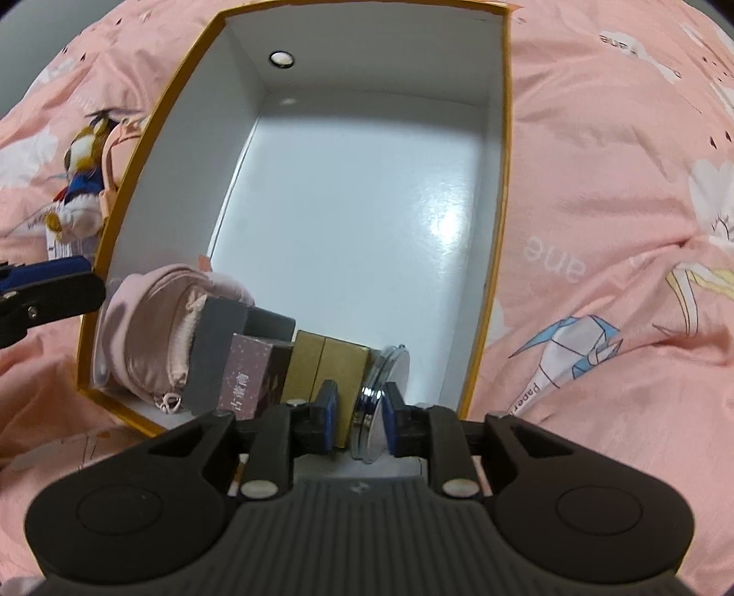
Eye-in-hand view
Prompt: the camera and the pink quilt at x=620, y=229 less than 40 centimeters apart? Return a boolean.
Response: True

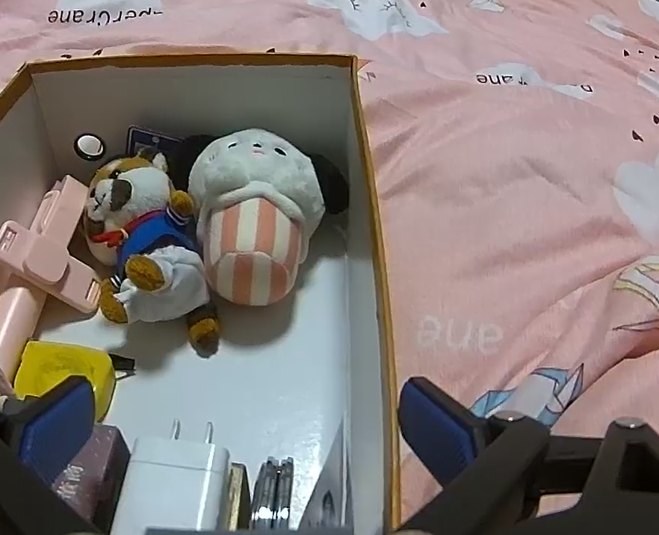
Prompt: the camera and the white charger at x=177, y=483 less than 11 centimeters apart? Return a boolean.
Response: False

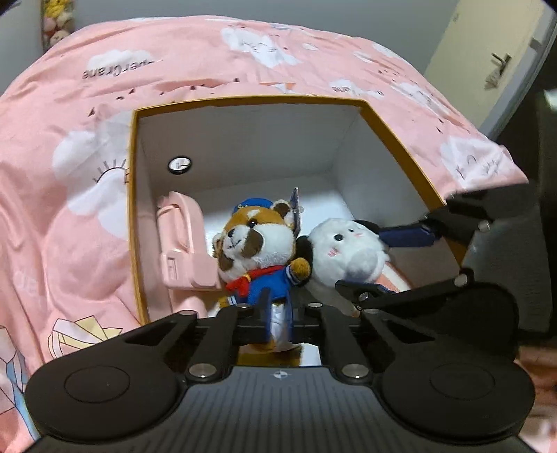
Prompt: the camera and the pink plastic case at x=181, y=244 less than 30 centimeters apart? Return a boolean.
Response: True

